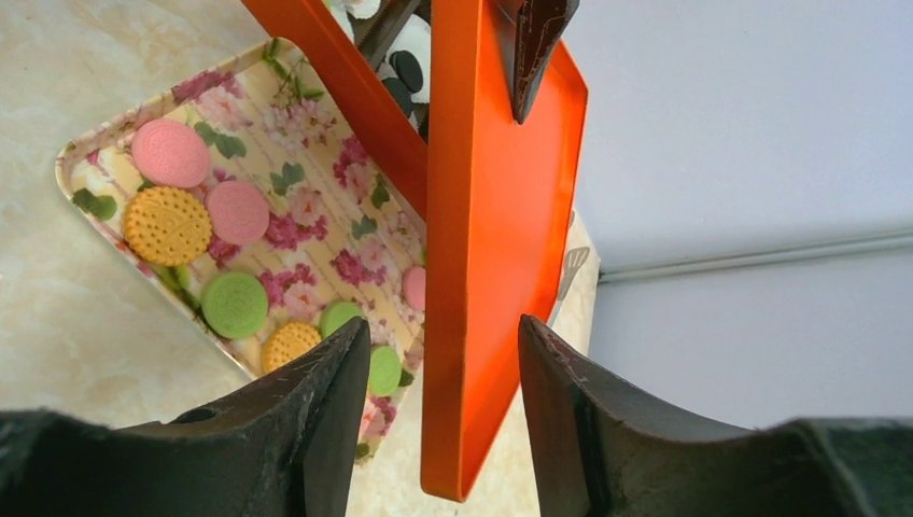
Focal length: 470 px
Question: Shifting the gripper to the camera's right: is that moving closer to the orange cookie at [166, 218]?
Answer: no

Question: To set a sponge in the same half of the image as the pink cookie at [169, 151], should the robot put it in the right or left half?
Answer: left

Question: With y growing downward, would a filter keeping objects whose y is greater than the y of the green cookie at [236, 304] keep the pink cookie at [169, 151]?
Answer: no

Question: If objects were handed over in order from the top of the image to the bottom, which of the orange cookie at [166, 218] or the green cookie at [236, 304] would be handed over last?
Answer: the green cookie

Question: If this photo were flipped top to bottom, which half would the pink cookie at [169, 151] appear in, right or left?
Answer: left

